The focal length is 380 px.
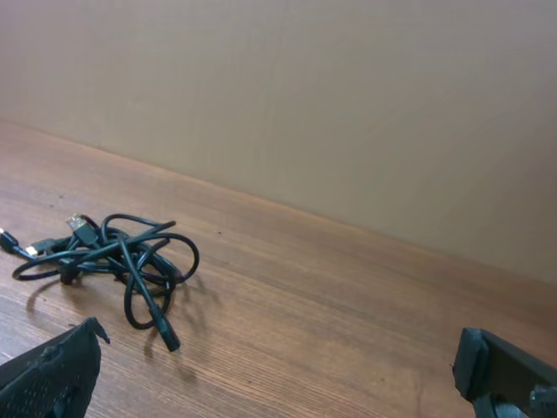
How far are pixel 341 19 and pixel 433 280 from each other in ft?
1.278

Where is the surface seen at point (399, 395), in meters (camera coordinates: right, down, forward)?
(0.107, 0.164, 0.329)

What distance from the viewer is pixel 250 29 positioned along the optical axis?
0.573 m

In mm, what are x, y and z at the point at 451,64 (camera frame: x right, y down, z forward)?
(238, -198, 510)

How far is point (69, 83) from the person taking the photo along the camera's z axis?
0.703 metres

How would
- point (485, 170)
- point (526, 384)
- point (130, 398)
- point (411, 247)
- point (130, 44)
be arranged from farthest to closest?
point (130, 44), point (411, 247), point (485, 170), point (130, 398), point (526, 384)

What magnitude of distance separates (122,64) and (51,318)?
0.481m

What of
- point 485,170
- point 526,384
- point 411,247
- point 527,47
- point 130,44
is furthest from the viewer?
point 130,44

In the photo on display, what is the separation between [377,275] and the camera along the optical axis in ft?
1.645

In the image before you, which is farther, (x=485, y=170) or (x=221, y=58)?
(x=221, y=58)

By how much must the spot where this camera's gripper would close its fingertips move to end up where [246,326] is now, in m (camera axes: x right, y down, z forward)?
(-0.032, 0.081, 0.275)

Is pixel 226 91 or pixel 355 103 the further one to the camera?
pixel 226 91

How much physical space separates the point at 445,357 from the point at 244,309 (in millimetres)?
212

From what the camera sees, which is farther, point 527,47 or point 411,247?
point 411,247

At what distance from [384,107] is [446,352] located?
1.129ft

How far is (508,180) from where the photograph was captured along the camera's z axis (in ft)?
1.771

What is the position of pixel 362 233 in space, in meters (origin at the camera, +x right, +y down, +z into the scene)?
(0.136, 0.040, 0.608)

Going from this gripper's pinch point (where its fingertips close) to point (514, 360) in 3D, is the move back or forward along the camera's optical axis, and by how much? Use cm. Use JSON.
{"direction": "back", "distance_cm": 2.0}

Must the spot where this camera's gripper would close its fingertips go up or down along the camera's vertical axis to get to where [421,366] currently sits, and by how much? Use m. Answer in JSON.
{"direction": "down", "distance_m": 0.119}

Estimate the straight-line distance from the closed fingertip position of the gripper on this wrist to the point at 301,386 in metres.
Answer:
0.253

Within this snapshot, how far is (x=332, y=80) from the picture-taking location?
0.564 meters

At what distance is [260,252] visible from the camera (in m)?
0.499

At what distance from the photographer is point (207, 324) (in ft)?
1.193

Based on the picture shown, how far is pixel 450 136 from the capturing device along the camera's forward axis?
542 mm

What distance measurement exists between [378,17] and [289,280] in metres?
0.378

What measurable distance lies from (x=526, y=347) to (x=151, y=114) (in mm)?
657

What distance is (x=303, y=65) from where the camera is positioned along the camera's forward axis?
0.569m
